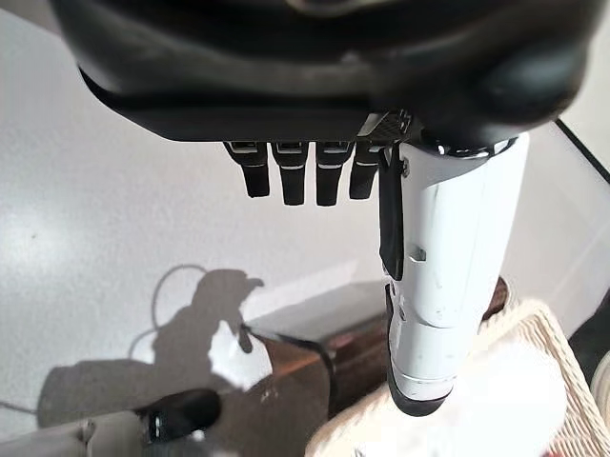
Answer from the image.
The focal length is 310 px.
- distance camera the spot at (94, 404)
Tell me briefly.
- Estimated at 50.4 cm.
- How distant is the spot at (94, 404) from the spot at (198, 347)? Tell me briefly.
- 17.4 cm
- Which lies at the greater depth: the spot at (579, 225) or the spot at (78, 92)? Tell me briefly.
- I'd go with the spot at (579, 225).
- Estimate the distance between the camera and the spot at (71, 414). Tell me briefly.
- The depth is 49.1 cm.
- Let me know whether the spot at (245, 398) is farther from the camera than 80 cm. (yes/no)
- No
